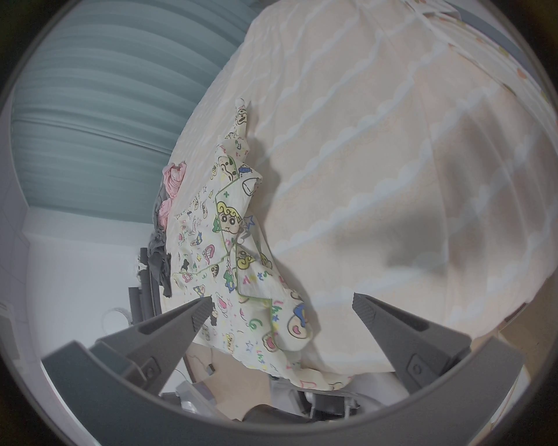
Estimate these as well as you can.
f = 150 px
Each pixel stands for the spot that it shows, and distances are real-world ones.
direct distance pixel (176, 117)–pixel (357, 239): 1.730 m.
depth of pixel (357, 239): 0.140 m.
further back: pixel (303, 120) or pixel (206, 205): Pixel (206, 205).
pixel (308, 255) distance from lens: 0.177 m.
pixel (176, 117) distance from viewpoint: 1.063 m.
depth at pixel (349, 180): 0.149 m.
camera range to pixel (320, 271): 0.165 m.
